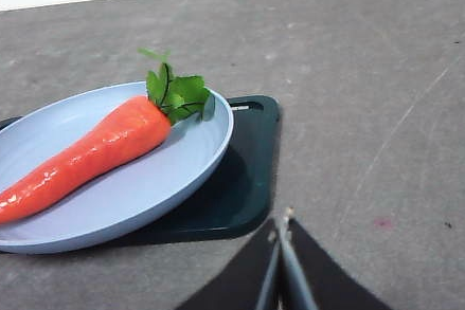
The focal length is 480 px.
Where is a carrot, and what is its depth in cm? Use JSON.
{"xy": [139, 124], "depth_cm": 34.6}
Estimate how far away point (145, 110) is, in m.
0.354
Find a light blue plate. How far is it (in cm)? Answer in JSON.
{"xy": [129, 197], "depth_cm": 32.4}
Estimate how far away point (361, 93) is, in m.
0.412
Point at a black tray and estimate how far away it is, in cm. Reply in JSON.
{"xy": [228, 207], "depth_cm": 30.5}
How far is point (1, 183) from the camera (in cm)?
34.5
